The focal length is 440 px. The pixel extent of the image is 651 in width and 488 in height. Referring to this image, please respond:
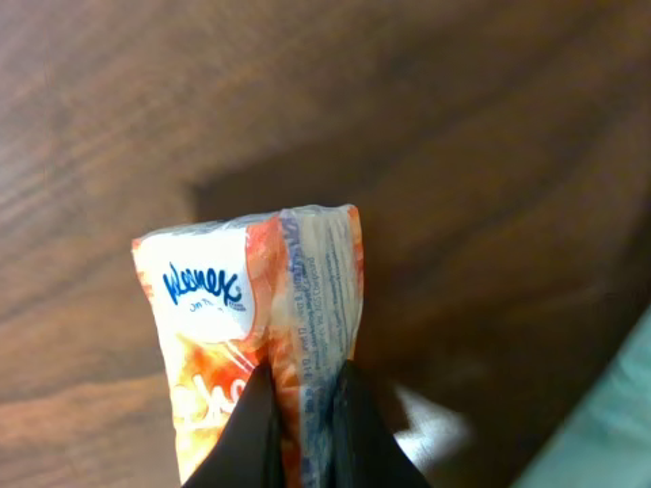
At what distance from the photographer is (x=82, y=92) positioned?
13.4cm

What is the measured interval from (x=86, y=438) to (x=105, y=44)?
0.128 metres

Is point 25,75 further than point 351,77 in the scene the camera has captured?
Yes

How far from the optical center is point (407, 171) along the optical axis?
10.9cm

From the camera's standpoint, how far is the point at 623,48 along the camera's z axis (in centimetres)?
9.5

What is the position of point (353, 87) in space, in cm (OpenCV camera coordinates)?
(0.7, -3.9, 11.1)

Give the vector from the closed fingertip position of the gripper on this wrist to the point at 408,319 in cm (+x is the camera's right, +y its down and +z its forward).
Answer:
(2.6, -1.6, 1.6)

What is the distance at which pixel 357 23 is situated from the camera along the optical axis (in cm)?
11.0

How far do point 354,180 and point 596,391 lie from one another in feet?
0.238

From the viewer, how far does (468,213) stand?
10.5cm

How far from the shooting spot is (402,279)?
0.110 meters

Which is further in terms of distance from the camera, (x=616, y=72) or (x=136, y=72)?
(x=136, y=72)

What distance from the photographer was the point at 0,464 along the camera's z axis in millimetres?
154

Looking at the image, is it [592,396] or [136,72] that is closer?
[592,396]

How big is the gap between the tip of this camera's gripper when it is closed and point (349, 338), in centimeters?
1.8

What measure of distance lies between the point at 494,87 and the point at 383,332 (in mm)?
64

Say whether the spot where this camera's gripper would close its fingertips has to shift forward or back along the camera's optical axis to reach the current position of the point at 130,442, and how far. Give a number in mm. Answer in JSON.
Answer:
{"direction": "forward", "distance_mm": 42}

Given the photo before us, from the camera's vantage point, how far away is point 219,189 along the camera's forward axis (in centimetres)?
12.3

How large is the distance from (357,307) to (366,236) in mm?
20

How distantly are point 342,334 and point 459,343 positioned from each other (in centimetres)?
3.2

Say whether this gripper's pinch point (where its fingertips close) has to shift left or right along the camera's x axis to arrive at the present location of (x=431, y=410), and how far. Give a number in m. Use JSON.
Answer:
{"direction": "right", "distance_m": 0.032}

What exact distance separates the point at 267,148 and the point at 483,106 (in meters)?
0.054

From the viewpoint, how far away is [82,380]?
5.53 inches

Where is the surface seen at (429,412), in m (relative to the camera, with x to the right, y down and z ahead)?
(0.026, 0.042, 0.110)

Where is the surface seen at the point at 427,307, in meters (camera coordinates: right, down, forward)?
(0.025, 0.015, 0.109)
